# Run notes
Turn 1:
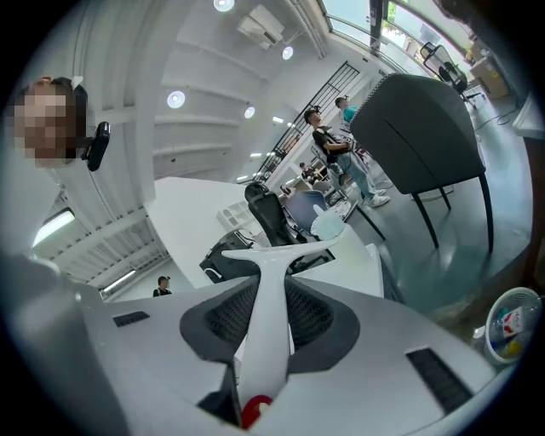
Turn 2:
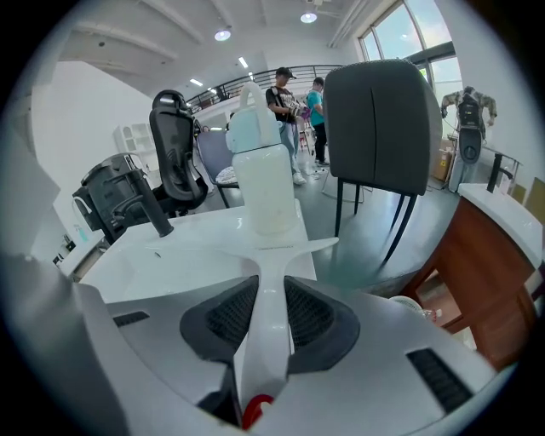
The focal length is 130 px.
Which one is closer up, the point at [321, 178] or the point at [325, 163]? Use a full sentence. In the depth comparison of the point at [321, 178] and the point at [325, 163], the closer one is the point at [321, 178].
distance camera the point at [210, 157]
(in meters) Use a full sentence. Measured from the camera, the point at [210, 157] is 0.84 m away.
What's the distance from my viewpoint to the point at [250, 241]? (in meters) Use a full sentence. Seen from the camera, the point at [250, 241] lies at a depth of 0.19 m.
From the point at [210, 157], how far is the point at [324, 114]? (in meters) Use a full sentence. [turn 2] The estimated distance from the point at [324, 114] to the point at [210, 157] is 0.78 m.
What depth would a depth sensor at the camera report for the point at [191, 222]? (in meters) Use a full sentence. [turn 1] From the lens, the point at [191, 222] is about 2.52 m away.
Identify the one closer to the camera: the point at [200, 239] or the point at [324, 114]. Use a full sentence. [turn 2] The point at [200, 239] and the point at [324, 114] differ in depth, and the closer of them is the point at [200, 239].
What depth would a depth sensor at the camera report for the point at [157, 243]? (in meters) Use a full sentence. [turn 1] The camera is separated from the point at [157, 243] by 2.86 m.
